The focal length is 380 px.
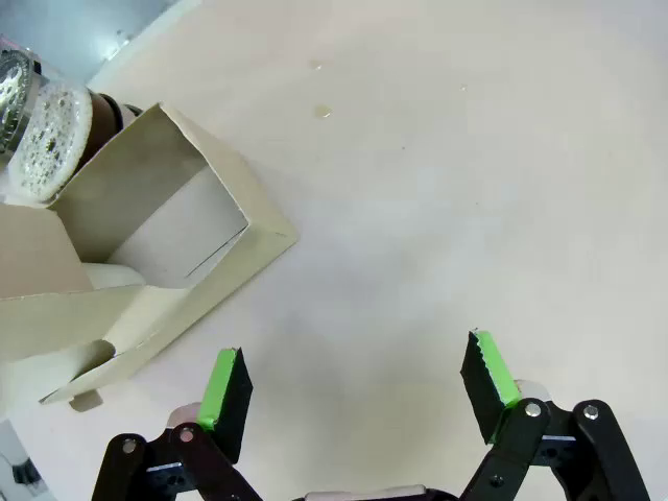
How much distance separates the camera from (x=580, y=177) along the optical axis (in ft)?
0.73

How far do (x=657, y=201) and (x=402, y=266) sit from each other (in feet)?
0.70

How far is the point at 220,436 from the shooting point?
95 mm

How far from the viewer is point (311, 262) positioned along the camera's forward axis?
246mm

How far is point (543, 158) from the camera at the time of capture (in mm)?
229

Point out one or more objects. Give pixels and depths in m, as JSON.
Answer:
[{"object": "foam-topped drink", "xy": [47, 141], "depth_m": 0.165}, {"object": "cardboard carrier", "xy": [147, 172], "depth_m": 0.217}]

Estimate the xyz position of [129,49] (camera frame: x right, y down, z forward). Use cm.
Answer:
(-19.2, -19.4, 28.3)

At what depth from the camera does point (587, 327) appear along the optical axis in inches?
8.54

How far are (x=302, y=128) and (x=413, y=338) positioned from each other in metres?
0.16

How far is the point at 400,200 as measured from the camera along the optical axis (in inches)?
9.47

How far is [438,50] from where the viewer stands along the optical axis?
0.24 metres

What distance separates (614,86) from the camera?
0.22 m

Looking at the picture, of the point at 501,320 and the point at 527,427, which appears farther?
the point at 501,320

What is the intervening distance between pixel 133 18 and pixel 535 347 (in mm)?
451

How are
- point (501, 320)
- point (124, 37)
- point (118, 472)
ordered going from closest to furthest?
point (118, 472)
point (501, 320)
point (124, 37)

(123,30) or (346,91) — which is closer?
(346,91)

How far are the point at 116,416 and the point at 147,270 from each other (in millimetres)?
130

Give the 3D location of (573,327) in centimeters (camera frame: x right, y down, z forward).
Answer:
(16.3, 4.8, 21.8)
